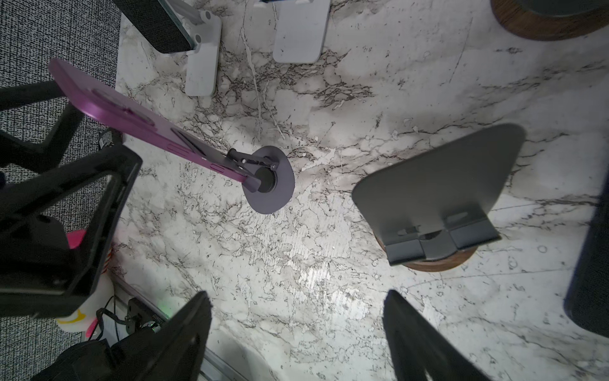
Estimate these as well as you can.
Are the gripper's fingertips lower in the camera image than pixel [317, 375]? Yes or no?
No.

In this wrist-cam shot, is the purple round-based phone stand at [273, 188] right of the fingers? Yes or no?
No.

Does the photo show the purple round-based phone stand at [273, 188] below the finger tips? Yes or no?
No.

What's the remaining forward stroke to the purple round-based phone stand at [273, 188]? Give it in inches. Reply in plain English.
Along the tool axis, the purple round-based phone stand at [273, 188] sits beyond the tool tip by 8 in.

